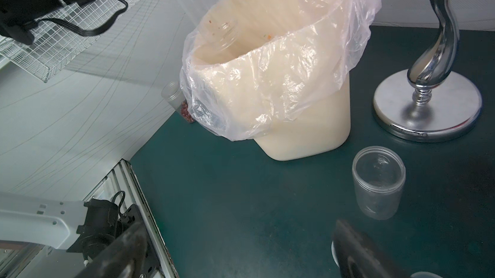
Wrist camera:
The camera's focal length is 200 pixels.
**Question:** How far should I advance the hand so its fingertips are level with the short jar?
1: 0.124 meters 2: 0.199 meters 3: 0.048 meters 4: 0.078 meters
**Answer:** 1

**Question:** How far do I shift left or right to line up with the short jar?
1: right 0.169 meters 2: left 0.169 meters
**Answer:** 1

